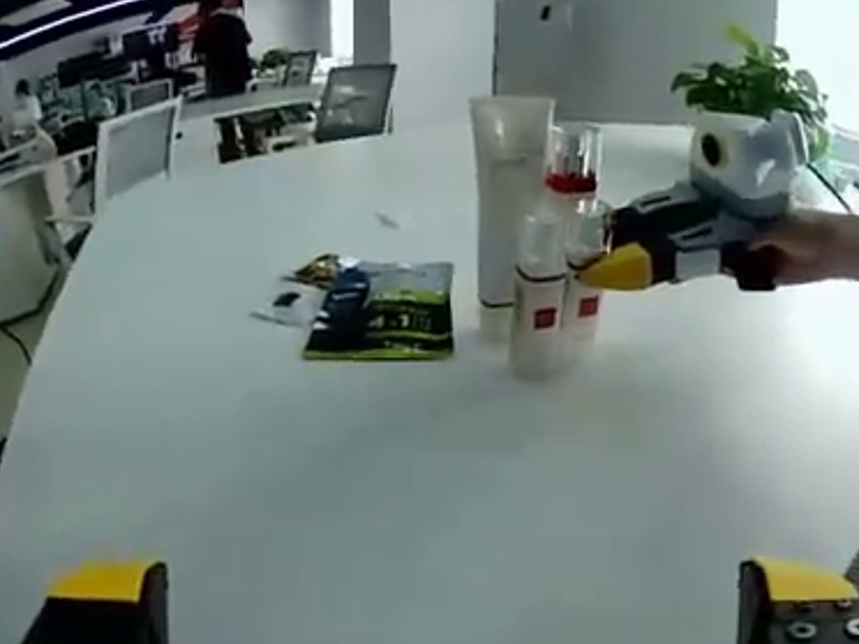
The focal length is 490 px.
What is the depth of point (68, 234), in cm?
158.8
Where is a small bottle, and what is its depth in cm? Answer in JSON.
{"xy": [543, 234], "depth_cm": 28.9}
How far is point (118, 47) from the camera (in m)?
3.287
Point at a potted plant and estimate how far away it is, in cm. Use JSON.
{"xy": [763, 84], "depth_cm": 77.9}
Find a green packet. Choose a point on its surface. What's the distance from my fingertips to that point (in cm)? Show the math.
Where the fingertips would meet: at (447, 536), depth ≈ 12.4 cm
Green packet: at (384, 312), depth ≈ 41.1 cm
Forward = object depth - fingertip depth = 41.1 - 12.4 = 28.7 cm
Right of the fingertips ≈ -5.9 cm
Down from the fingertips ≈ -8.1 cm
Distance = sqrt(forward^2 + right^2 + down^2) = sqrt(28.7^2 + (-5.9)^2 + (-8.1)^2) = 30.4 cm
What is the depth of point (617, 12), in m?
2.449
